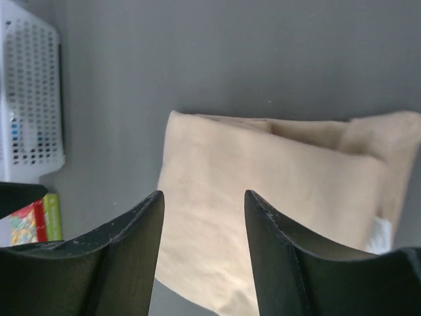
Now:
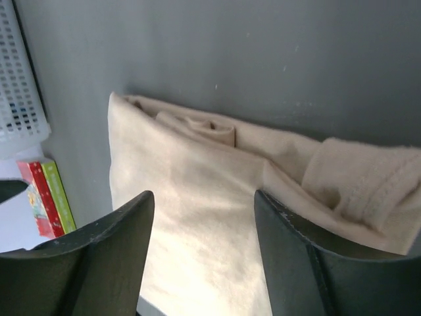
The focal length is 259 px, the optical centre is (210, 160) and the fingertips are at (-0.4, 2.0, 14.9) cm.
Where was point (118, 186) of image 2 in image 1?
[167, 184]
